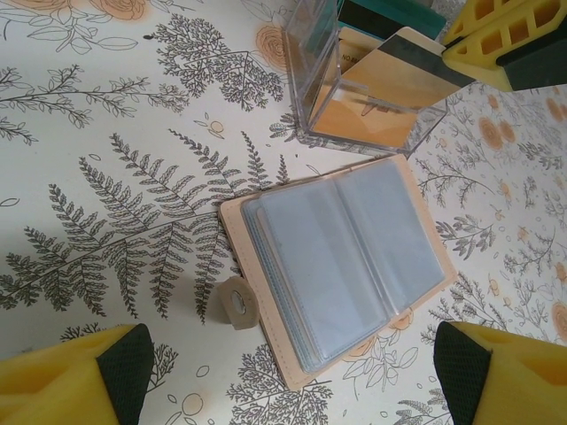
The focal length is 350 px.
Let me know how far beyond the point at [74, 375] the point at [198, 328] sits along the viewing direction.
(A) 0.206 metres
(B) 0.096 metres
-> (B) 0.096 metres
If I'm looking through this camera, how far away is the point at [314, 197]?
(A) 0.209 metres
(B) 0.362 metres
(C) 0.120 metres
-> (A) 0.209 metres
Taking the point at [0, 285] as the closer one, how much farther is the point at [114, 222]?
(A) 0.027 metres
(B) 0.058 metres
-> (A) 0.027 metres
Order the point at [444, 173] and the point at [334, 216] by distance to the camera: which is closest?
(A) the point at [444, 173]
(B) the point at [334, 216]
-> (B) the point at [334, 216]
